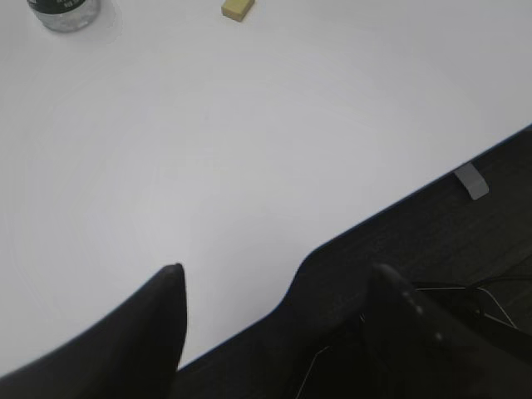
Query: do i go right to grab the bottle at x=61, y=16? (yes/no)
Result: No
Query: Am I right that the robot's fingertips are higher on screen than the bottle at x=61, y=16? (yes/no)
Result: No
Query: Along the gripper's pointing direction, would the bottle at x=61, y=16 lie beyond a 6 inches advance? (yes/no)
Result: Yes
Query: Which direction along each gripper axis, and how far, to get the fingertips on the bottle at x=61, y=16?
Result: Left: 7.5 inches, up: 3.2 inches, forward: 12.0 inches
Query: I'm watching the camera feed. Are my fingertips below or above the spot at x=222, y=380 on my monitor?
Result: Above
